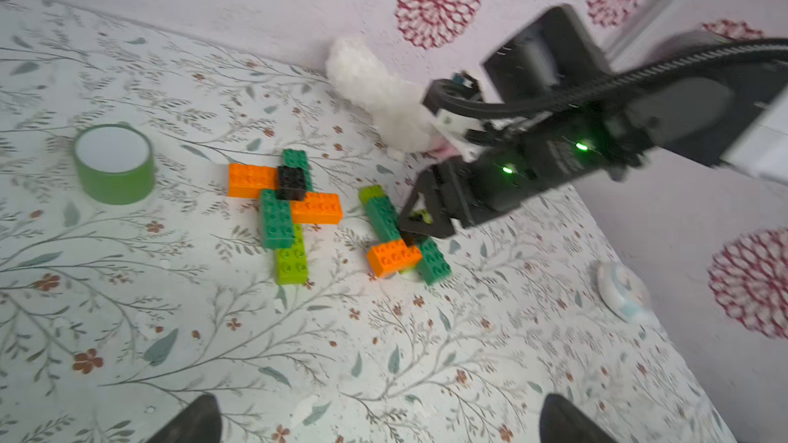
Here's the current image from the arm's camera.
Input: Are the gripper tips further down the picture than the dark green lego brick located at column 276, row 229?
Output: yes
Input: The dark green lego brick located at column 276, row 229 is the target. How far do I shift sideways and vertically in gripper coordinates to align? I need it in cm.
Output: 12 cm left / 8 cm down
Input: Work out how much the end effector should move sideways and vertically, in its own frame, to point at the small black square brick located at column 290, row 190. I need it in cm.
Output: 11 cm left / 5 cm down
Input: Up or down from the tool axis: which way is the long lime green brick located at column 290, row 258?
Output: down
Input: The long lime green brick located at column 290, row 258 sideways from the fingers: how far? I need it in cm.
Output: 10 cm left
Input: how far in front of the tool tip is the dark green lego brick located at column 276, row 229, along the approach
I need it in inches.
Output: 10 in
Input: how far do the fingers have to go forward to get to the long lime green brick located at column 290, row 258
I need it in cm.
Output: 25 cm
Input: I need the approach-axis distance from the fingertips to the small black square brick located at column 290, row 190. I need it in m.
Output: 0.29 m
